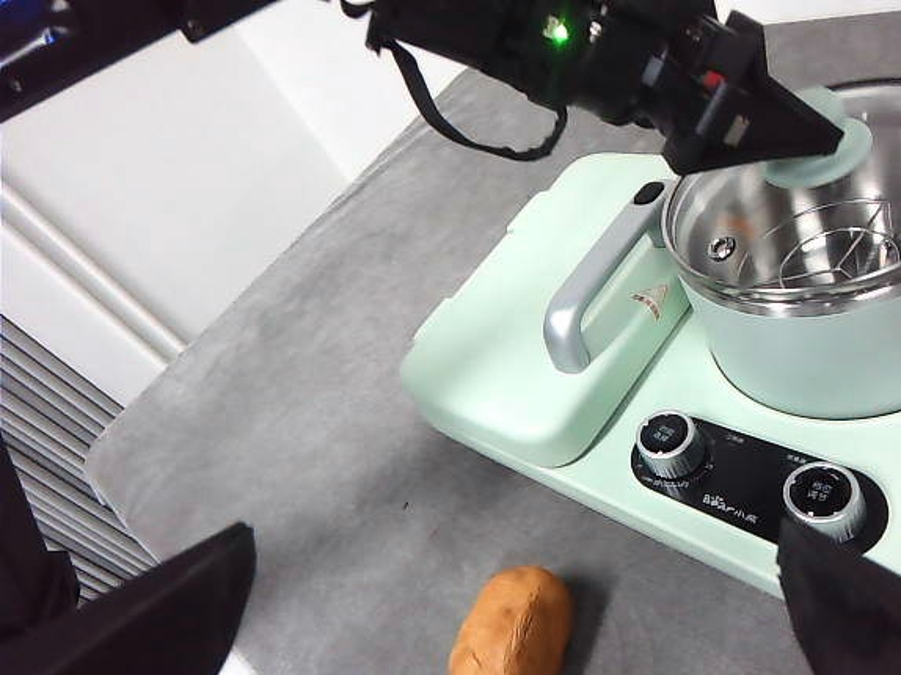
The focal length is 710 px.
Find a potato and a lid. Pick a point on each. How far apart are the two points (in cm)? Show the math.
Potato: pixel (510, 642), depth ~ 37.5 cm
Lid: pixel (479, 375), depth ~ 46.3 cm
Offset across the image ~ 14.3 cm
Depth offset = 46.3 - 37.5 = 8.8 cm
Distance = sqrt(offset across the image**2 + depth offset**2) = sqrt(14.3**2 + 8.8**2) = 16.8 cm
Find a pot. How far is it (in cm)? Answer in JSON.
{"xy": [845, 297], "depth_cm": 30.4}
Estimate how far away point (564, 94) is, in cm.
30.9
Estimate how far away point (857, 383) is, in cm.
34.1
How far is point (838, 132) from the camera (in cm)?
31.7
